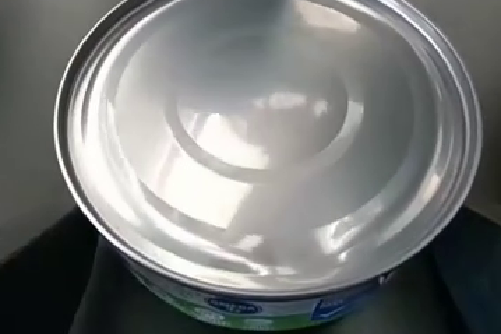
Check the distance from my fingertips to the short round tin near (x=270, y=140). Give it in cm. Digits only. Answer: 1.8
